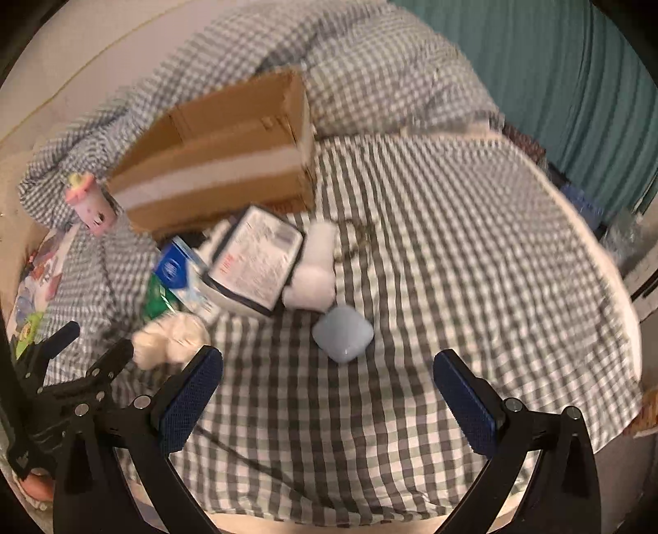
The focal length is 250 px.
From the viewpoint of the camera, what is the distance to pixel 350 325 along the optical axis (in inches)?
8.62

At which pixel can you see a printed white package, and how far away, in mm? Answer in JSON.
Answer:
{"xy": [255, 263], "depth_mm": 232}

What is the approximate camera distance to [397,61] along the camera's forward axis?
32.0 centimetres

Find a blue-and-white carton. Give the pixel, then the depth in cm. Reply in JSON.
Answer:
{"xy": [177, 267], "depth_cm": 23.2}

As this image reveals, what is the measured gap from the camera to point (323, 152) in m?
0.39

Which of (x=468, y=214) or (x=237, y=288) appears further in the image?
(x=468, y=214)

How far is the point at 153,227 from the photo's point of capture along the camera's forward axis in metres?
0.29

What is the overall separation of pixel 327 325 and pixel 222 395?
0.12 m

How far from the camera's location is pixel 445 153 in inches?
14.55

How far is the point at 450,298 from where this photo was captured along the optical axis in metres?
0.23

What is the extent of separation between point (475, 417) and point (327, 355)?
0.16 m

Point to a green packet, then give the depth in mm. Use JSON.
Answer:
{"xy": [156, 300], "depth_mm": 248}

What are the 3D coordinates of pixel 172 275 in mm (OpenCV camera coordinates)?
(-166, 3, 232)

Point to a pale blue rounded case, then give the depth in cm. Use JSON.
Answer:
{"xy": [344, 333], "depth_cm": 21.6}

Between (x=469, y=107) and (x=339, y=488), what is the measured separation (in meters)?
0.59

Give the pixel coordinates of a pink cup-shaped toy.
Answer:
(91, 206)

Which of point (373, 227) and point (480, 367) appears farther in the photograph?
point (373, 227)

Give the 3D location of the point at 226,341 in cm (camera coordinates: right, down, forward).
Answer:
(-10.2, 7.0, 23.3)

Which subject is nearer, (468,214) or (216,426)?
(216,426)

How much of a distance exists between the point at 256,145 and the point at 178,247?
0.13m

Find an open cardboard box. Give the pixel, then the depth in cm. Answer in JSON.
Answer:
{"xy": [214, 164], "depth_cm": 23.3}

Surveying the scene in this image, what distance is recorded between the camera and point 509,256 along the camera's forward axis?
0.24 m

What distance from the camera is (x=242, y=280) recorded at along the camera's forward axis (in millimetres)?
219
